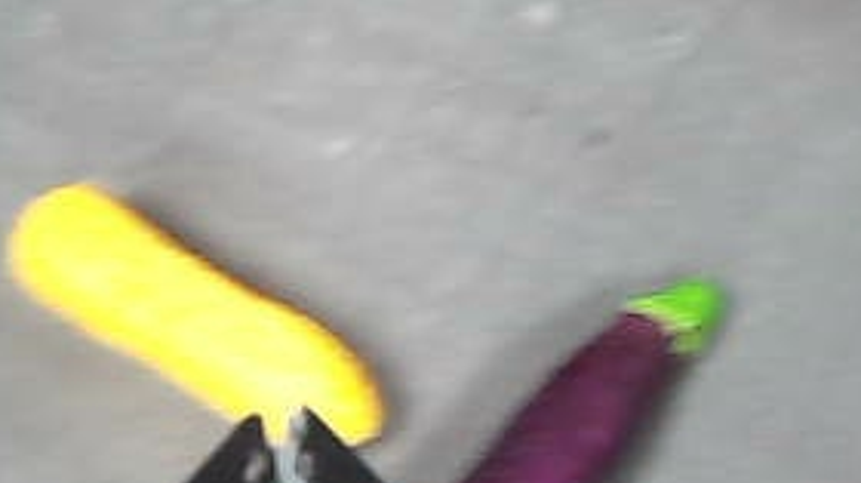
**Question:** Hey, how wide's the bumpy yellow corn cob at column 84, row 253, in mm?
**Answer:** It measures about 34 mm.

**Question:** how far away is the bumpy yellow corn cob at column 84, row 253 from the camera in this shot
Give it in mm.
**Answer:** The bumpy yellow corn cob at column 84, row 253 sits about 429 mm away.

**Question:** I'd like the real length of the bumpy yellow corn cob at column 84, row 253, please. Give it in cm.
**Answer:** About 13 cm, I think.

